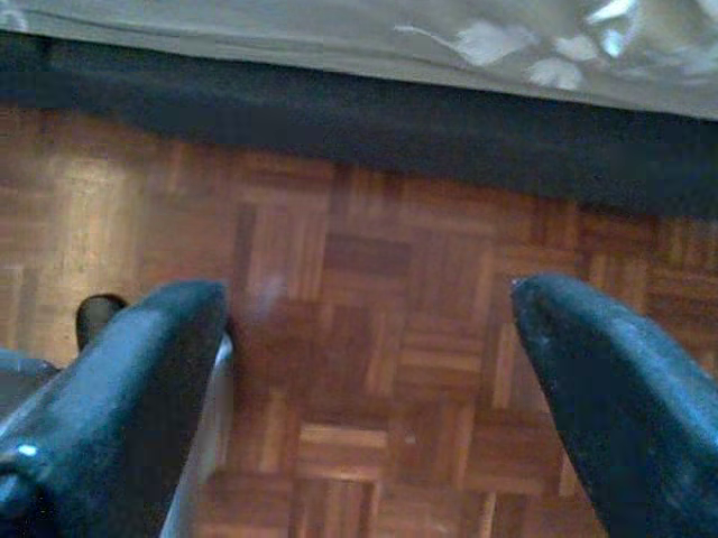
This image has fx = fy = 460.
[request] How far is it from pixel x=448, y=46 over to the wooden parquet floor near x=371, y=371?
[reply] 486 mm.
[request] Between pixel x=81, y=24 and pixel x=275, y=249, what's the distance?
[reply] 357 mm.
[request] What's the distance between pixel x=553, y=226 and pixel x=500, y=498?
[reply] 453 mm.
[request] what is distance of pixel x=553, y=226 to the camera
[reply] 724 mm.
